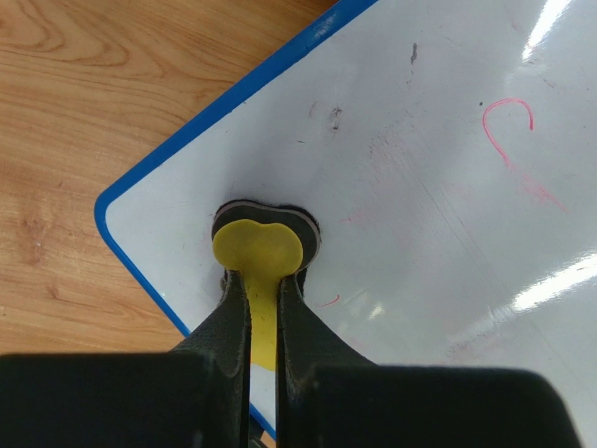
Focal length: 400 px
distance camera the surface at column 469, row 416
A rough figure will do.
Somewhere near 0.03 m.
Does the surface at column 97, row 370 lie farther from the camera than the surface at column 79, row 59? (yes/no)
no
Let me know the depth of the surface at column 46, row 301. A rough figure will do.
The surface at column 46, row 301 sits about 0.20 m away.
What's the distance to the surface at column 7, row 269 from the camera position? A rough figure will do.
I'd say 0.19 m.
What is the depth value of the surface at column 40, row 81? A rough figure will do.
Its depth is about 0.18 m.
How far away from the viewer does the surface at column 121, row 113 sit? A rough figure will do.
Looks like 0.19 m.
